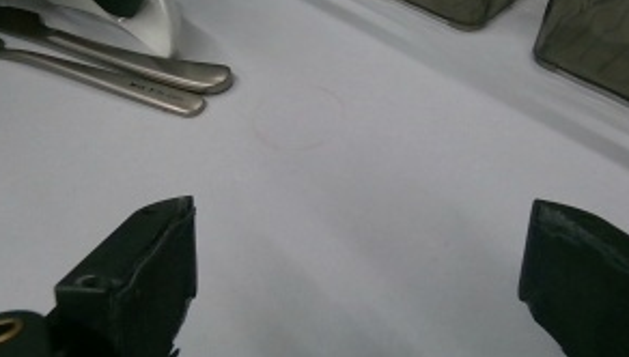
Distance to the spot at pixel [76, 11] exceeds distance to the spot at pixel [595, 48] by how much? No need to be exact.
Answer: Roughly 8cm.
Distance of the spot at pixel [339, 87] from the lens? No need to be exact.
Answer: Its depth is about 21cm.
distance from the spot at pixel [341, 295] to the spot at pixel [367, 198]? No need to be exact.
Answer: They're about 4cm apart.
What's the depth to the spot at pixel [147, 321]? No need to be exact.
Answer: The depth is 7cm.
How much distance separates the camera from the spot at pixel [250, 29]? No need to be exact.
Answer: About 24cm.
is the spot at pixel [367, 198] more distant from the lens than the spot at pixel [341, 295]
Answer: yes
